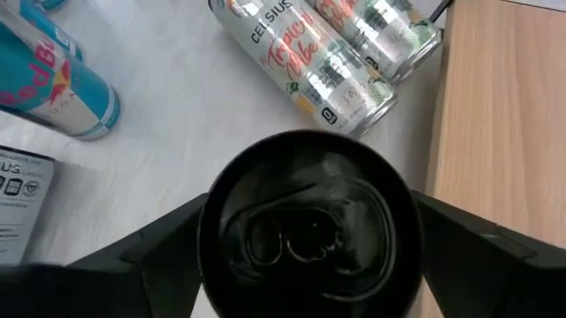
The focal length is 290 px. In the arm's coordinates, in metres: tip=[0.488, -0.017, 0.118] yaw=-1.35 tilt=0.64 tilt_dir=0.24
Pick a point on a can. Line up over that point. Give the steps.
Can: at (315, 66)
Spot straight below the gripper: (309, 206)
Gap right in the image ~ 0.010 m
Gap up in the image ~ 0.096 m
Image right, in the arm's axes = (cos(yaw), sin(yaw)) = (cos(-1.35), sin(-1.35)) = (0.219, -0.976)
Image up, in the arm's axes = (-sin(yaw), cos(yaw)) = (0.976, 0.219)
Move = gap right * image right + gap up * image up = 0.010 * (0.219, -0.976) + 0.096 * (0.976, 0.219) = (0.096, 0.011) m
New position = tip + move = (0.488, -0.017) + (0.096, 0.011) = (0.584, -0.006) m
Distance to move = sqrt(0.096**2 + 0.011**2) = 0.097 m
Lined up to begin with (within 0.02 m)? 0.097 >= 0.02, so no
